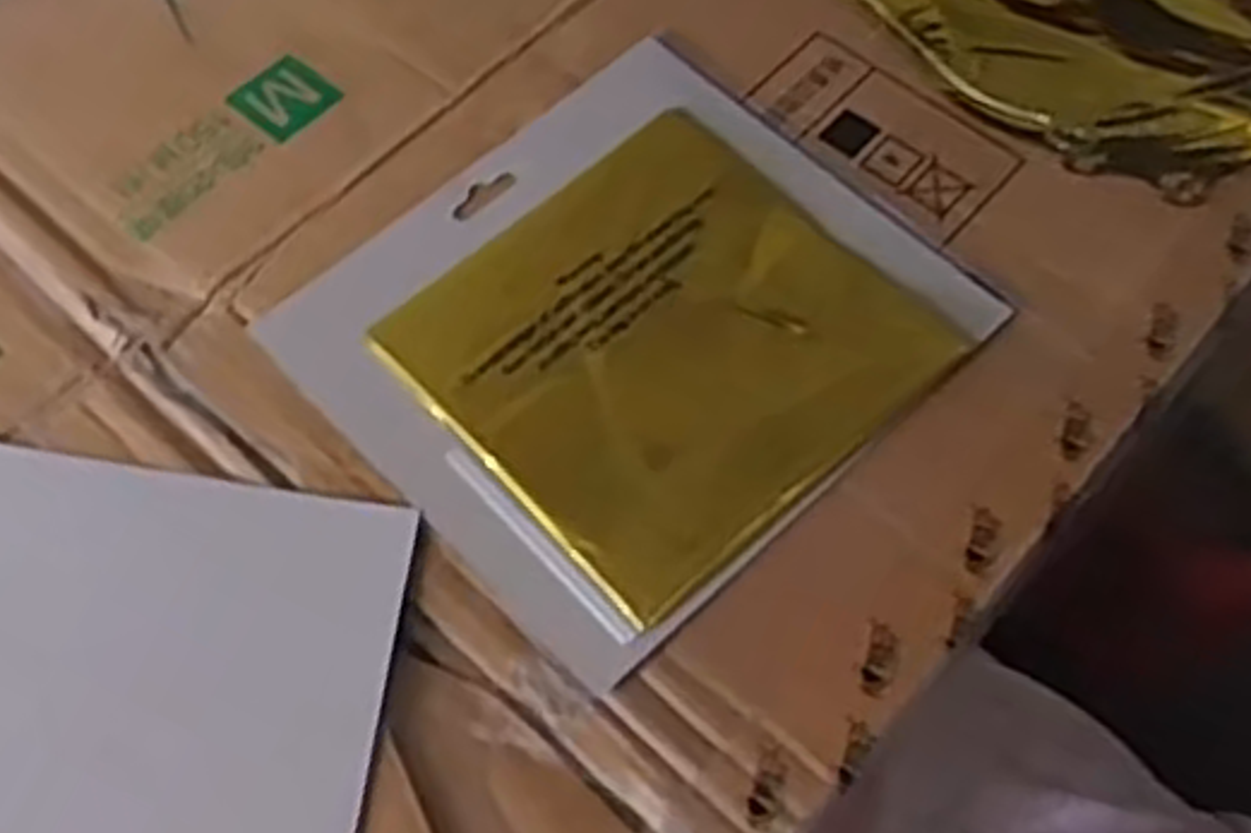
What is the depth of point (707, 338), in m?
0.459
